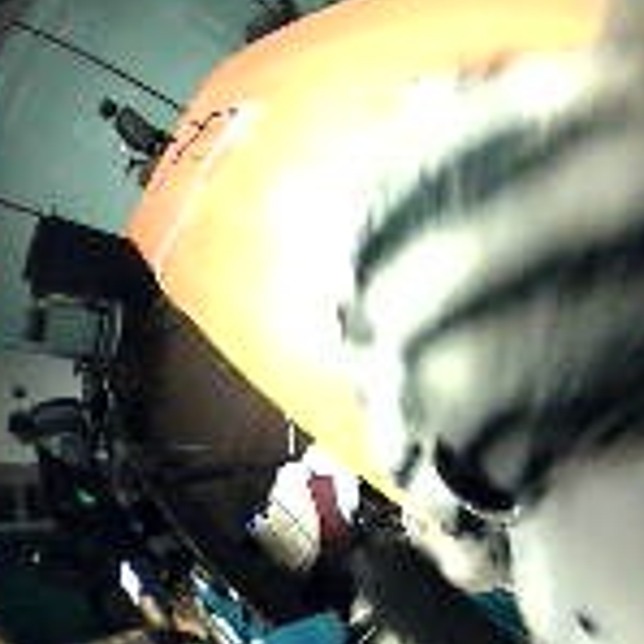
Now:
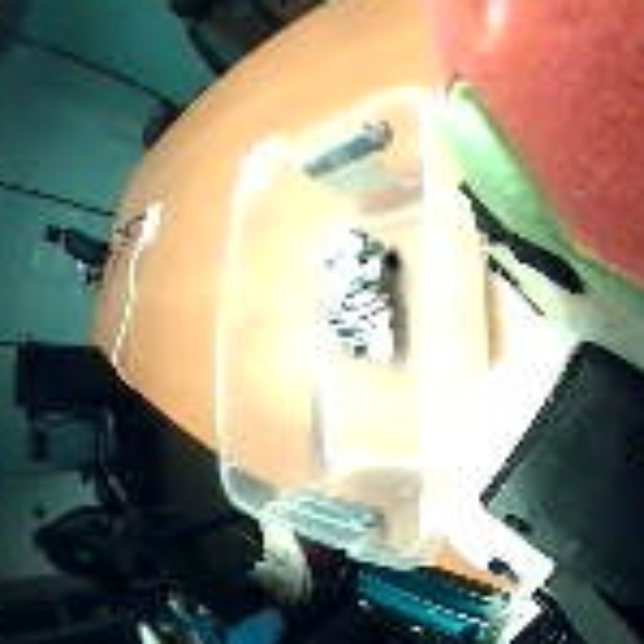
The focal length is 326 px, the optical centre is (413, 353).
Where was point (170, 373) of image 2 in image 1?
[235, 306]
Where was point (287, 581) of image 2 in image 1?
[291, 543]
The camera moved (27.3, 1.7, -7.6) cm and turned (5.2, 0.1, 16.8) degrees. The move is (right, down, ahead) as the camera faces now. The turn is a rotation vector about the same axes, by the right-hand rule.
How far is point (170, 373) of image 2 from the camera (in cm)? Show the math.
Match in image 1: (235, 306)
Lens distortion: too large to triangulate
Depth ~ 83.5 cm
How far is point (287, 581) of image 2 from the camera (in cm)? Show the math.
Match in image 1: (291, 543)
Lens distortion: too large to triangulate
Depth ~ 105.6 cm
